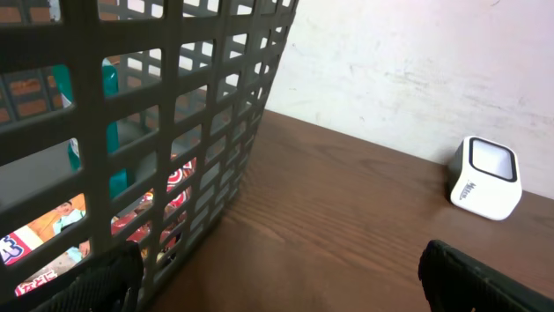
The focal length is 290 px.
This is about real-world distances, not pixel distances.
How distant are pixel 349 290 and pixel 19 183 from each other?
0.347 metres

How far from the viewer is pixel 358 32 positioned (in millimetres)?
518

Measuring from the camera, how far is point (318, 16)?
0.525 m

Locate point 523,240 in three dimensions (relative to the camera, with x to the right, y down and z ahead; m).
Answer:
(0.365, 0.125, 0.419)

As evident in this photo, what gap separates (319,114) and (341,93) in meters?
0.063

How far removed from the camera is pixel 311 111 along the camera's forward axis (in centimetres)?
61.2

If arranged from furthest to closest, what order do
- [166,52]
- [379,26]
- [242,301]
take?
1. [379,26]
2. [242,301]
3. [166,52]

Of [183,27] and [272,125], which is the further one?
[272,125]

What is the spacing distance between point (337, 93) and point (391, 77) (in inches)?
4.10

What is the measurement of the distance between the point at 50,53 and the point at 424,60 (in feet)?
1.837

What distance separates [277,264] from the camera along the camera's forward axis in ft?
0.973

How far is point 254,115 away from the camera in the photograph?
26.3 cm

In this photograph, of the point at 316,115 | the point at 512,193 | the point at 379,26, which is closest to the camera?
the point at 512,193

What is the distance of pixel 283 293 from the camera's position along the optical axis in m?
0.271

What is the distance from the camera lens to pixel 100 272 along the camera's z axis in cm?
7.3

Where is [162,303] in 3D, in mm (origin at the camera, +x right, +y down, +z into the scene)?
(-97, 125, 239)

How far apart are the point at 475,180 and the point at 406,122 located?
17.3 cm

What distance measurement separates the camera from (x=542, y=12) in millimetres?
436

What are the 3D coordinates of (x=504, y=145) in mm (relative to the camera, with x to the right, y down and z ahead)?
(429, -19, 534)

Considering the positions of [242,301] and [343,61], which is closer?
[242,301]

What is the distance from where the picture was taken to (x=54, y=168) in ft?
1.016

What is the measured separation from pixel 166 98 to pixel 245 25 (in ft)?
0.226

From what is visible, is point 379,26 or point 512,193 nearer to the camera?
point 512,193
